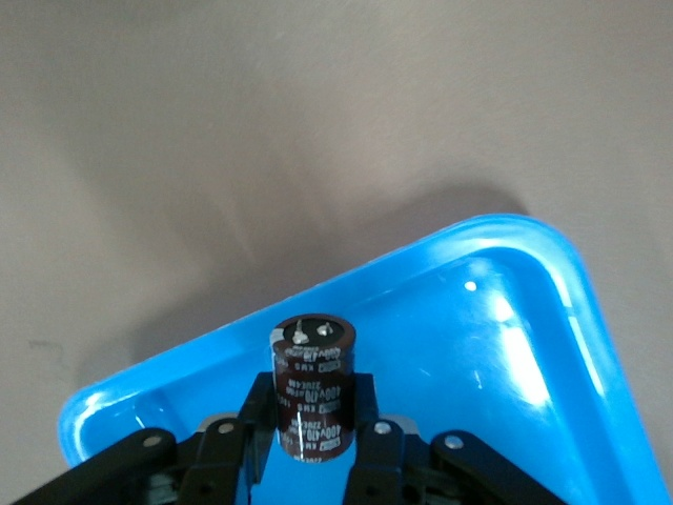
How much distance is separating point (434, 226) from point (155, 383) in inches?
5.82

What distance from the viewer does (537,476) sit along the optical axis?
217mm

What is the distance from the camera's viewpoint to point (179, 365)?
18.3 cm

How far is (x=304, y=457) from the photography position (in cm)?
14.1

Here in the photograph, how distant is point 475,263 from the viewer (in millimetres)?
188

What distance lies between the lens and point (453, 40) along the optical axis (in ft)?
0.547

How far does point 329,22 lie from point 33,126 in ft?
0.490

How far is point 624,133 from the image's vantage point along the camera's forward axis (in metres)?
0.170

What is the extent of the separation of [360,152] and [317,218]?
36mm

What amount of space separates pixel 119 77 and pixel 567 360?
0.779ft

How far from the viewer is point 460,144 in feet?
0.582

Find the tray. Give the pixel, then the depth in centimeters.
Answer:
(505,347), 19.9 centimeters

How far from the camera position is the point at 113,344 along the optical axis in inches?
8.77

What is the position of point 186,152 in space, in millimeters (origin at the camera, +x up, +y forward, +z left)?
(49, 190, 72)

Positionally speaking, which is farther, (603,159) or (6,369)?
(6,369)

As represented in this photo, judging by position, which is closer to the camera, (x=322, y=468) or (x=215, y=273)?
(x=215, y=273)

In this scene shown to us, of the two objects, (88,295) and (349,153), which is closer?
(349,153)

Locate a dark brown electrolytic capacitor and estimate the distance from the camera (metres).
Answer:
[311, 384], 0.130 metres

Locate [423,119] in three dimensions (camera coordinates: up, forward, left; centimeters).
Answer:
(6.0, 17.6, -3.6)
